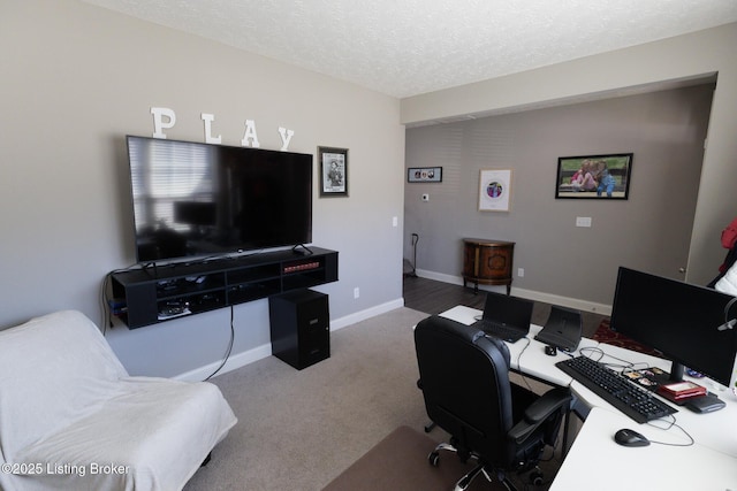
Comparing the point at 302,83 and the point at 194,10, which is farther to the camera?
the point at 302,83

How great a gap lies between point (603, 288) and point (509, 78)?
2.77 meters

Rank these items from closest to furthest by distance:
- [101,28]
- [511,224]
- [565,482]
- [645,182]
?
[565,482]
[101,28]
[645,182]
[511,224]

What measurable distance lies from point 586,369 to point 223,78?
121 inches

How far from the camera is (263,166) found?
2775 mm

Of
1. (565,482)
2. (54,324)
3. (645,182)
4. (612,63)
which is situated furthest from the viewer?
(645,182)

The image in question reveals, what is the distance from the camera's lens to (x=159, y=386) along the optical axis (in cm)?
194

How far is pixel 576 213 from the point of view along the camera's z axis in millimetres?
4344

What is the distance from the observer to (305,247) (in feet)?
10.8

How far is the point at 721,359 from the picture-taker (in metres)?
1.31

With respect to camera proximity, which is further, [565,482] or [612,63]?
[612,63]

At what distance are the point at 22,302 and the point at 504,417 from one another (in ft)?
8.76

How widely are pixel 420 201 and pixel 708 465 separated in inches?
199

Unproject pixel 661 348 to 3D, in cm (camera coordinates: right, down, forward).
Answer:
(130, 46, 154)

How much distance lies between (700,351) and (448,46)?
2.47 metres

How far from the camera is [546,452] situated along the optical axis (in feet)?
6.81

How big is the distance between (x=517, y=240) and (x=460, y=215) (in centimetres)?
96

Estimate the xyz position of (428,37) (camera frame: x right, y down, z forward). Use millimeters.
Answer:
(443, -1528, 2549)

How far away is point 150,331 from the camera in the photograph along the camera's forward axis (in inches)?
99.0

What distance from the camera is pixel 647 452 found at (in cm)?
116

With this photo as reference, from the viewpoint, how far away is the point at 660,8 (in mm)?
2146

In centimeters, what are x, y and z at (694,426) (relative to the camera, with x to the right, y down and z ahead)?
(120, 67, 128)

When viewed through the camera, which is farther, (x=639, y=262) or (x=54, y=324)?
(x=639, y=262)
